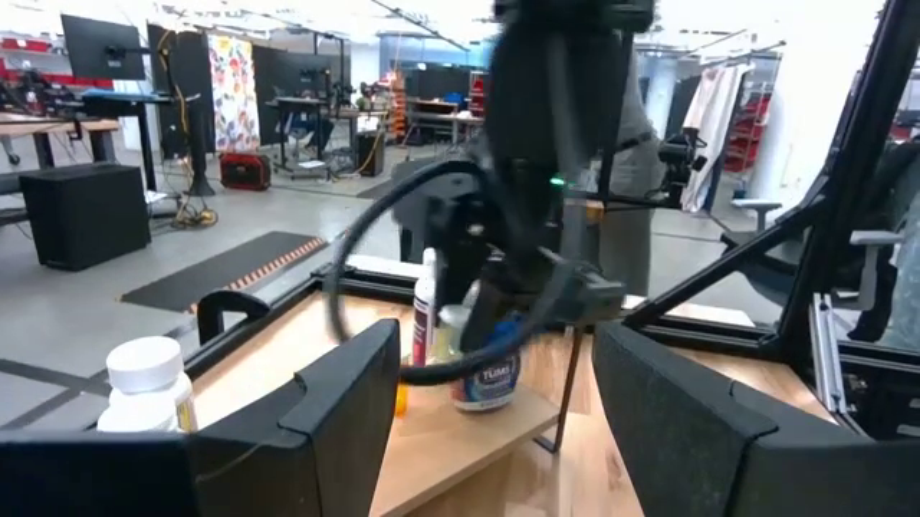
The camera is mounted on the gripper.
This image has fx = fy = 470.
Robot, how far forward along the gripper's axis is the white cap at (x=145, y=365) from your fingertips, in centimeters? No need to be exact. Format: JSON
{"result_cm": 17}
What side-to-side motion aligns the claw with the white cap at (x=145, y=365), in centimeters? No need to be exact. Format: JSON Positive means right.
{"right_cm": -23}
